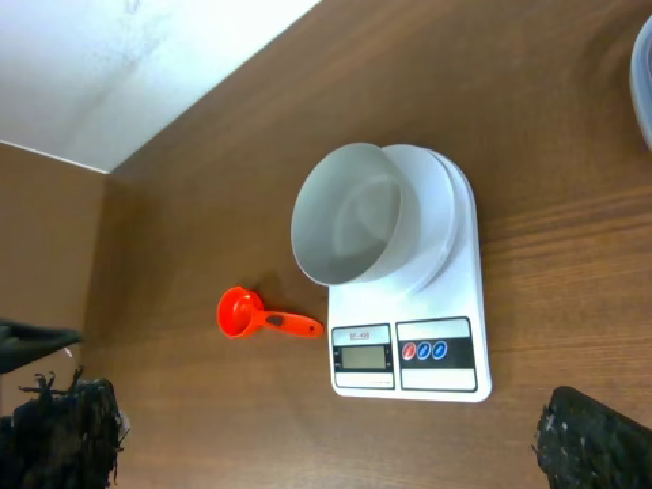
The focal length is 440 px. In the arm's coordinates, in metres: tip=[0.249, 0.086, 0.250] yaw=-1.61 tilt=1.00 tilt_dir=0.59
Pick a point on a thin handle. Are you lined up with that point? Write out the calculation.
Thin handle: at (295, 325)
Where the gripper would land if lowered straight down: (613, 397)
Offset right in the picture ≈ -0.289 m
Offset up in the picture ≈ 0.070 m
Picture right, in the arm's axes = (cos(yaw), sin(yaw)) = (cos(-1.61), sin(-1.61)) = (-0.039, -0.999)
Picture up, in the arm's axes = (-sin(yaw), cos(yaw)) = (0.999, -0.039)
Move = offset right × picture right + offset up × picture up = -0.289 × (-0.039, -0.999) + 0.070 × (0.999, -0.039) = (0.081, 0.286) m
Goal = tip + move = (0.249, 0.086) + (0.081, 0.286) = (0.330, 0.372) m
Length of the move = √(0.081² + 0.286²) = 0.297 m
Lined up (within 0.02 m)? 0.297 ≥ 0.02, so no
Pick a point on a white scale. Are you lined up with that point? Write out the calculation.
White scale: at (408, 338)
Where the gripper would land if lowered straight down: (613, 397)
Offset right in the picture ≈ -0.139 m
Offset up in the picture ≈ 0.045 m
Picture right, in the arm's axes = (cos(yaw), sin(yaw)) = (cos(-1.61), sin(-1.61)) = (-0.039, -0.999)
Picture up, in the arm's axes = (-sin(yaw), cos(yaw)) = (0.999, -0.039)
Move = offset right × picture right + offset up × picture up = -0.139 × (-0.039, -0.999) + 0.045 × (0.999, -0.039) = (0.050, 0.137) m
Goal = tip + move = (0.249, 0.086) + (0.050, 0.137) = (0.299, 0.223) m
Length of the move = √(0.050² + 0.137²) = 0.146 m
Lined up (within 0.02 m)? 0.146 ≥ 0.02, so no
